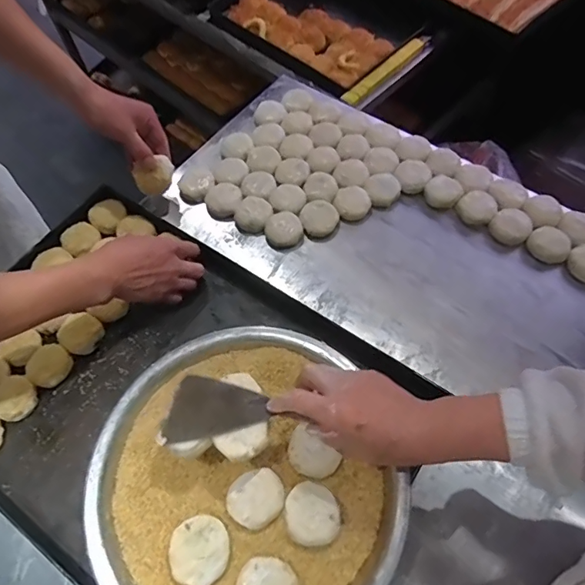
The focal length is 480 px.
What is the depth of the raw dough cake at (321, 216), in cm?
76.7
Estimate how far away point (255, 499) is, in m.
0.490
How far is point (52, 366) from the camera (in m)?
0.643
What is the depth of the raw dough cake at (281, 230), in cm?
75.9
